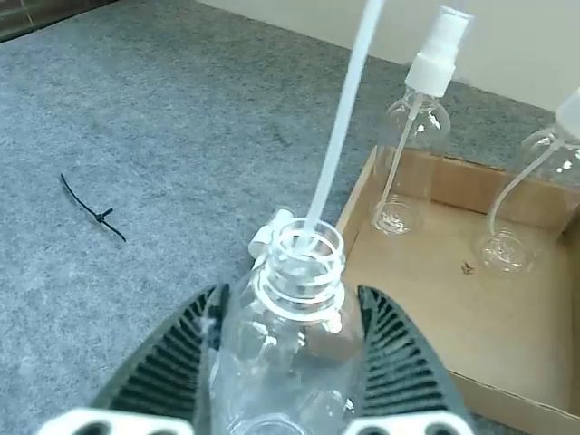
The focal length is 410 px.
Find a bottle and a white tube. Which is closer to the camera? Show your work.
Bottle: at (288, 362), depth ≈ 11.0 cm
White tube: at (418, 101), depth ≈ 22.8 cm
Comparison: 11.0 < 22.8
Closer to the camera: bottle
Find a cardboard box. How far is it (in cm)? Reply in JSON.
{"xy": [504, 334], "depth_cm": 24.3}
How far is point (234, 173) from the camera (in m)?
0.347
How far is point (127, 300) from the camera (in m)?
0.266
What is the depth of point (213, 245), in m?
0.295
